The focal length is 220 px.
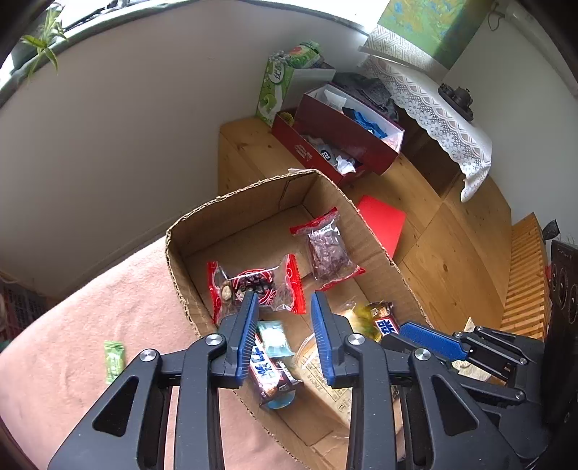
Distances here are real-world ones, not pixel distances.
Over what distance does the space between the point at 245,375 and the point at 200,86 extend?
25.59 inches

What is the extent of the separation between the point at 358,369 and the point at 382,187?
2.468 feet

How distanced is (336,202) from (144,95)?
1.726ft

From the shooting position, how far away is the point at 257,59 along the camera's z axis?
48.8cm

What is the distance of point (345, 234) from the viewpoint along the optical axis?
229mm

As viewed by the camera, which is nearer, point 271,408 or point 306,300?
point 271,408

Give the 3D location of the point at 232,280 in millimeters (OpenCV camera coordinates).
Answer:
(-44, 33, 181)

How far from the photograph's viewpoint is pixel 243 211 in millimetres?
213

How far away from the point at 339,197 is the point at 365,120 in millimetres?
564

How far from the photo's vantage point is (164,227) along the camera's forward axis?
90.2cm

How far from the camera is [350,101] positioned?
0.597m

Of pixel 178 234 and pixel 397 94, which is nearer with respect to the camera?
pixel 178 234

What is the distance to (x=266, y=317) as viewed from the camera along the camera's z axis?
206 mm

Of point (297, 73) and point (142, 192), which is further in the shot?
point (142, 192)

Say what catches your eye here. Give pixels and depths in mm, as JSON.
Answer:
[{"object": "open cardboard box", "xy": [253, 210], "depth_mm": 221}, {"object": "chocolate bar", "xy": [269, 376], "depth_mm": 148}, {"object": "green candy", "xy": [113, 360], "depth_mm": 145}]

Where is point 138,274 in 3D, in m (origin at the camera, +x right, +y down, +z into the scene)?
(-0.150, 0.035, 0.192)

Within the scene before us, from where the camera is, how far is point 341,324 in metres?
0.091

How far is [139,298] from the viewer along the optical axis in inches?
7.19
